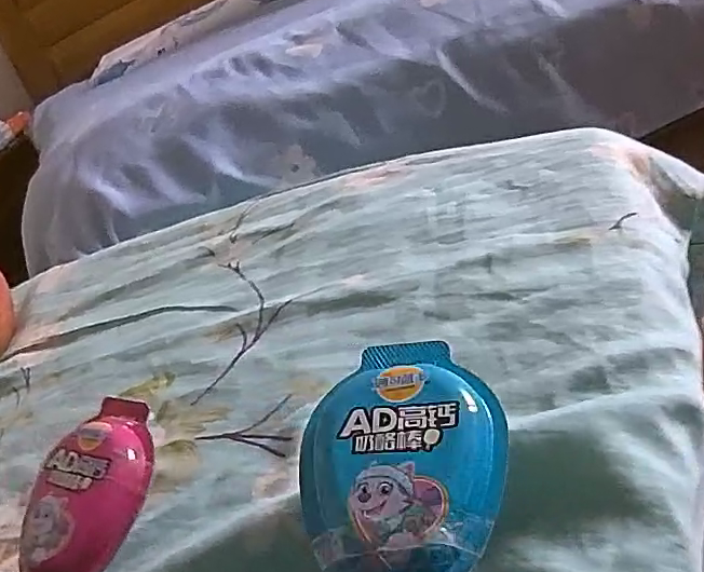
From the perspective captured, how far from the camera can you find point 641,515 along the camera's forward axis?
14.4cm

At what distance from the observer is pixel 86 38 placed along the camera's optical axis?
2.191m

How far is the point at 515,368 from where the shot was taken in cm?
21.4

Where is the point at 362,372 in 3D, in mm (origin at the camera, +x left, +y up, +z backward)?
(-2, -19, -147)

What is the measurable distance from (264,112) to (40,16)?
2040 mm

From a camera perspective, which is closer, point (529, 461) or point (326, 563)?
point (326, 563)

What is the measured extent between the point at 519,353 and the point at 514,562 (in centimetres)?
8.3

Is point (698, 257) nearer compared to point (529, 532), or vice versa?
point (529, 532)

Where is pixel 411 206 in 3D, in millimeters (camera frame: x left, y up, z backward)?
(-30, 41, -338)

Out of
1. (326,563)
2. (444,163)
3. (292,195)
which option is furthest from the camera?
(292,195)

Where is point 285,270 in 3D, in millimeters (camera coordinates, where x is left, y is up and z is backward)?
(33, 8, -338)

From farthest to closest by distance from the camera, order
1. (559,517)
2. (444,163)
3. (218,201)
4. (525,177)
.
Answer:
1. (218,201)
2. (444,163)
3. (525,177)
4. (559,517)

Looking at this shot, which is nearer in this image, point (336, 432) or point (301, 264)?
point (336, 432)

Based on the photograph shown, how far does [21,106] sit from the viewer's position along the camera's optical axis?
2192 mm

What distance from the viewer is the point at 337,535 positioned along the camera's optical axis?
0.121 metres

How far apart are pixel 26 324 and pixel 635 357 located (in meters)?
0.407

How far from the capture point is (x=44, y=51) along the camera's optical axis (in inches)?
84.23

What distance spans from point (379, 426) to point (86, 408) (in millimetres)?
223

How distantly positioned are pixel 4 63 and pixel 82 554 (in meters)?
2.506

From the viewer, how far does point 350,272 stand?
310 mm

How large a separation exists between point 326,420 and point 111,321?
27.7 cm

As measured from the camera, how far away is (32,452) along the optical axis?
0.298 m

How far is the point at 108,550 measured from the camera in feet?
0.508
